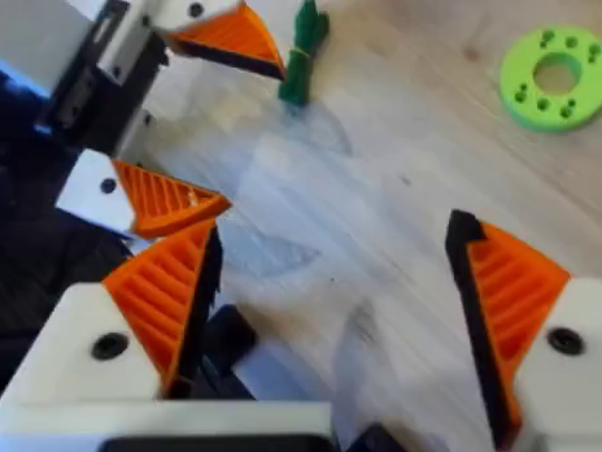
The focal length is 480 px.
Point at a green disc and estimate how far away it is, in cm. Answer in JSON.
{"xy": [562, 44], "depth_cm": 42.5}
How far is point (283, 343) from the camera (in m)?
0.45
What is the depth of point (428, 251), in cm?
43.8
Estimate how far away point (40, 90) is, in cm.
28.7
